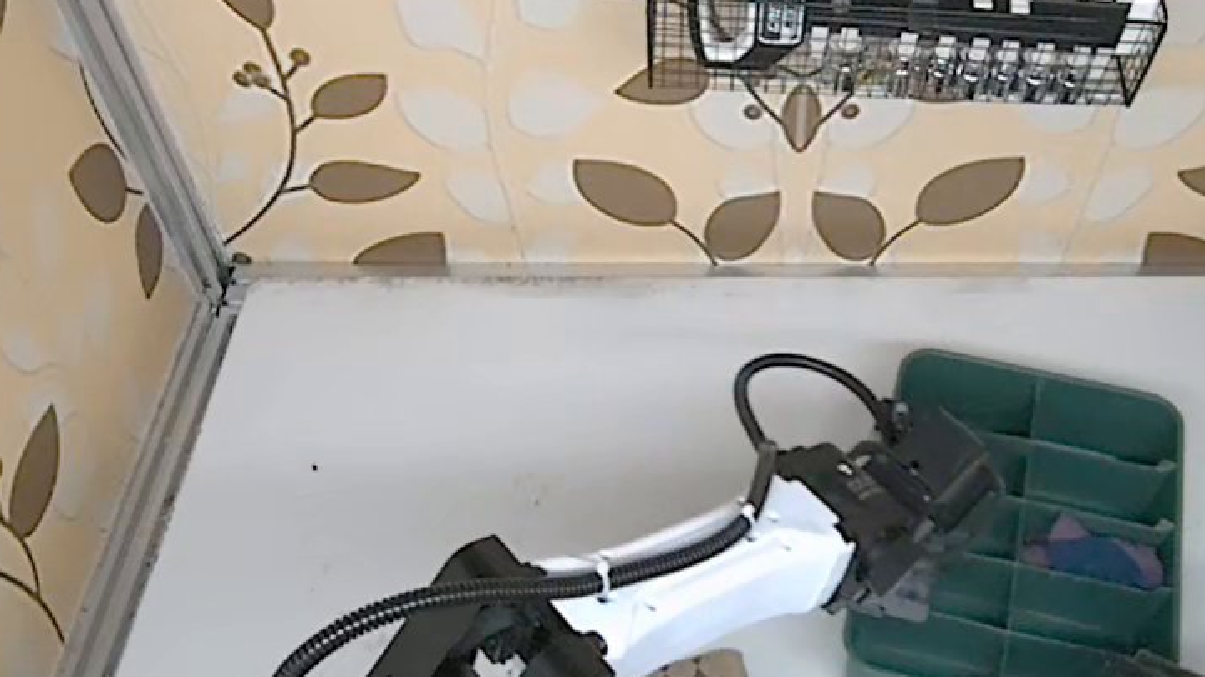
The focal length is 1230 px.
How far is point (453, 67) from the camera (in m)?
1.081
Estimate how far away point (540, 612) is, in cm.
54.3
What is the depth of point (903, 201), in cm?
119.9
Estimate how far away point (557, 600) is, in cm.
53.8
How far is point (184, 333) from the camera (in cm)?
124.1
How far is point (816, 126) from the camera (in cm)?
113.2
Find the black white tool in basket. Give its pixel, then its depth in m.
(935, 19), 0.840 m
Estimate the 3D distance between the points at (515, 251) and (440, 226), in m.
0.079
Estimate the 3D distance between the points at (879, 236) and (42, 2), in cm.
76.5
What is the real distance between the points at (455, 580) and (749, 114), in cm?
68.4
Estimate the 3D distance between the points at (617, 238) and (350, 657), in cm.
79.4
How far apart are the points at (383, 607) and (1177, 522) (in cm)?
67.3
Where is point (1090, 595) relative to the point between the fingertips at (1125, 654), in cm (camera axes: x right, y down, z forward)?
1.9, -1.5, 13.8
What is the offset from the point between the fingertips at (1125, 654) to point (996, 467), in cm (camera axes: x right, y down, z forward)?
-9.0, -12.1, -3.8
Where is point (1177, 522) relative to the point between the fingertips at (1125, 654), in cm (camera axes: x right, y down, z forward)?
9.5, -6.7, 16.9
